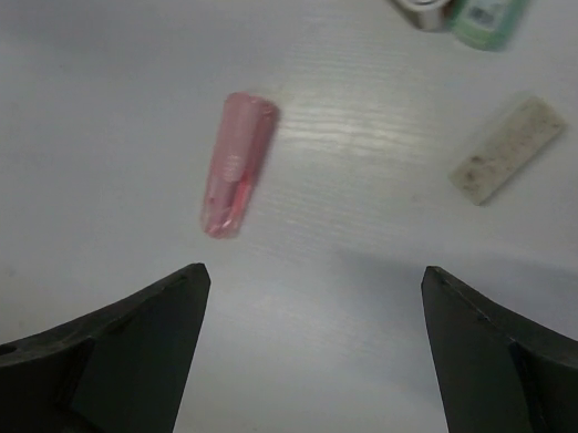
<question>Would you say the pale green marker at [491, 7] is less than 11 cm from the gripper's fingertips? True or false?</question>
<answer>False.</answer>
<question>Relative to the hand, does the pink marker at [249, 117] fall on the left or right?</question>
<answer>left</answer>
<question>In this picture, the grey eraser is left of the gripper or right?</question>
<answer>right</answer>
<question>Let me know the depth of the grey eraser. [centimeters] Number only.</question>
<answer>19.9</answer>
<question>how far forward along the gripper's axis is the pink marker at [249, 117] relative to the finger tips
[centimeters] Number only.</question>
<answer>11.4</answer>
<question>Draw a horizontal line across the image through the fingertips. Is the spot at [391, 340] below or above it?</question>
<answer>Below.</answer>
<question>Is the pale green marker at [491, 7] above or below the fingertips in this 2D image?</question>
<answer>Above.</answer>
